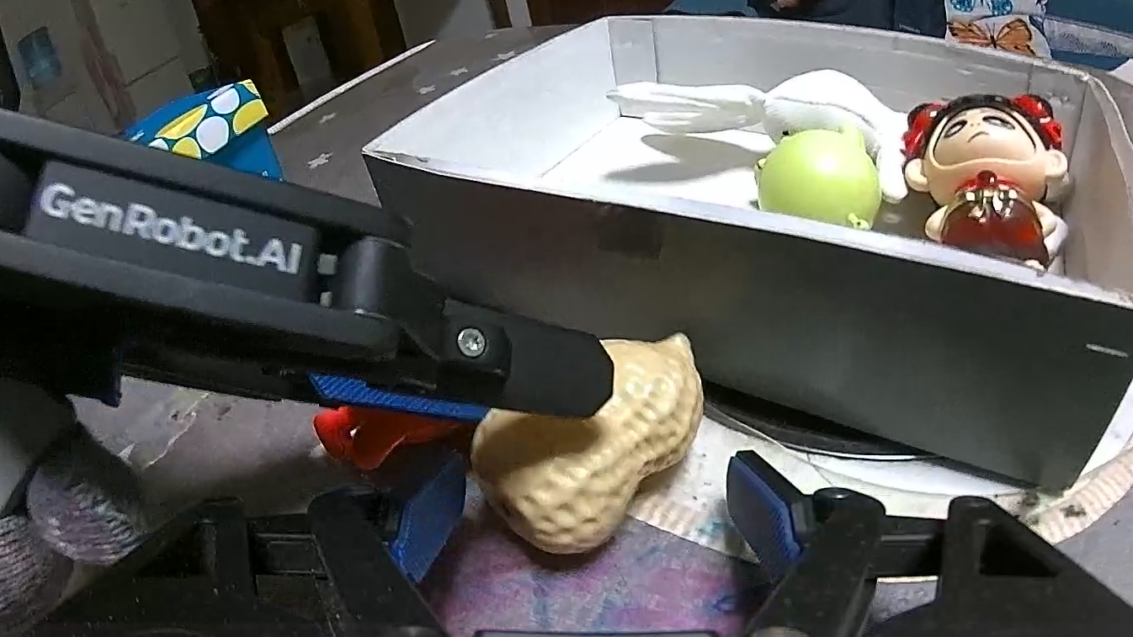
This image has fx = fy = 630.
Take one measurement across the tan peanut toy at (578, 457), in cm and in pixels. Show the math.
Actual span ≈ 6.3 cm
Edges: (495, 509), (700, 381)
Apparent span = sqrt((700 - 495)^2 + (509 - 381)^2) = 242 px
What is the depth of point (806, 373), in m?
0.175
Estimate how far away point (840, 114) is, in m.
0.253
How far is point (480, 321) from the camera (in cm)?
11.6
